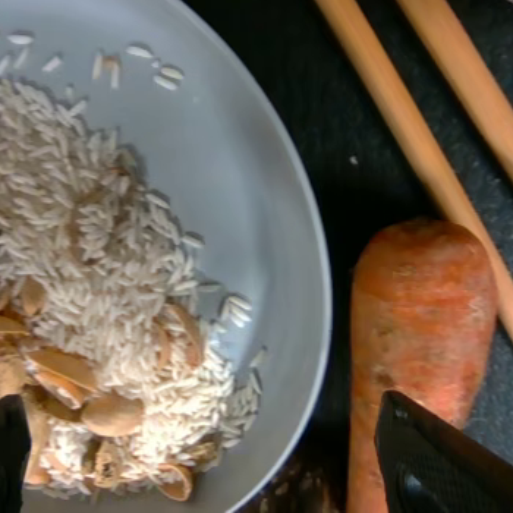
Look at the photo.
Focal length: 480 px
In which lateral direction, left or right, does the carrot at pixel (x=425, y=283) sit relative to the gripper?
To reach the carrot at pixel (x=425, y=283), the hand has to go right.
In which lateral direction, left or right, does the rice at pixel (x=24, y=173) sit relative to the gripper?
To reach the rice at pixel (x=24, y=173), the hand has to go left.
Is the white plate at pixel (x=207, y=134) less than 0.042 metres away from the gripper tips or not? Yes or no?
No
How big a vertical shift, in the gripper's own frame, aims the gripper at the rice at pixel (x=24, y=173)? I need it in m.
On the wrist cam picture, the rice at pixel (x=24, y=173) is away from where the fingers aim, vertically, by 0.033 metres up.
